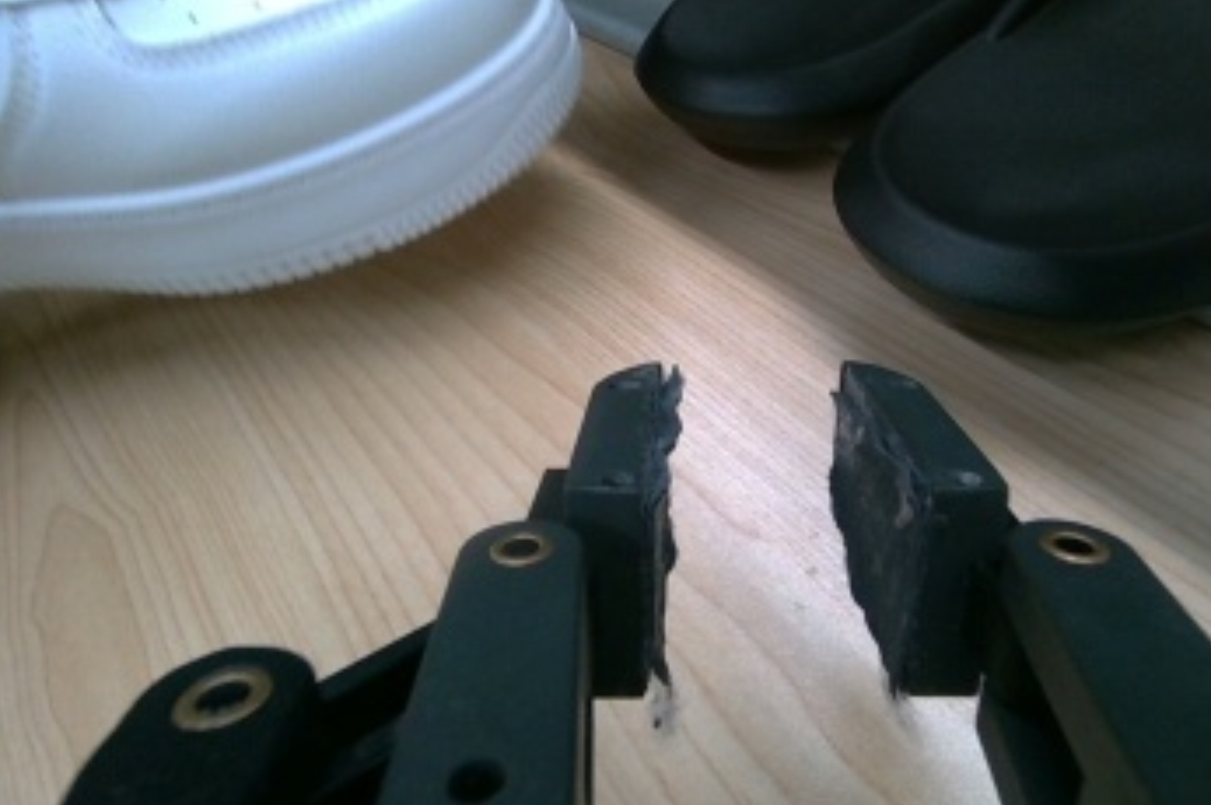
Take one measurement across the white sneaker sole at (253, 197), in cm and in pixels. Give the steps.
Actual size ≈ 15.3 cm
Edge pixels: (21, 289), (578, 70)
Size in the image = √((578 - 21)² + (289 - 70)²) = 599 px
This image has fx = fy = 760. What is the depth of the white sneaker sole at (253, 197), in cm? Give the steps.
Depth = focal length × actual size / size in the image = 760 × 15.3 / 599 = 19.4 cm
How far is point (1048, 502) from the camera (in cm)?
15.1
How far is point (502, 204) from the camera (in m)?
0.25
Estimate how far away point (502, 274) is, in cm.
22.6
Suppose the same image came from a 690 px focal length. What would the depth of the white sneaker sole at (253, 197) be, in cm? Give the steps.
Depth = focal length × actual size / size in the image = 690 × 15.3 / 599 = 17.6 cm
